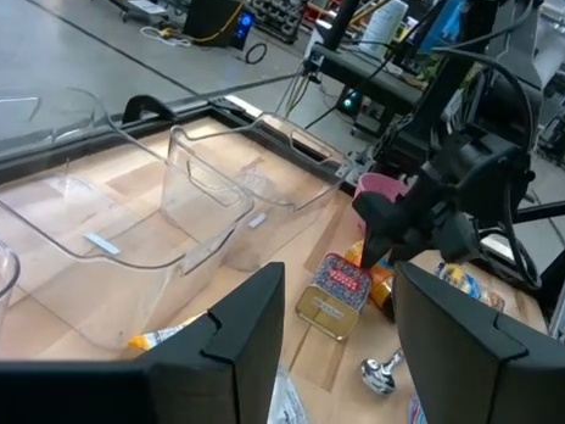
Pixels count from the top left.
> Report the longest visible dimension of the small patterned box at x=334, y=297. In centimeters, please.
8.7
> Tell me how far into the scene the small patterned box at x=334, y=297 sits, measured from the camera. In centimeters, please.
41.7
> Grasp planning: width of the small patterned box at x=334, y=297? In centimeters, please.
6.0
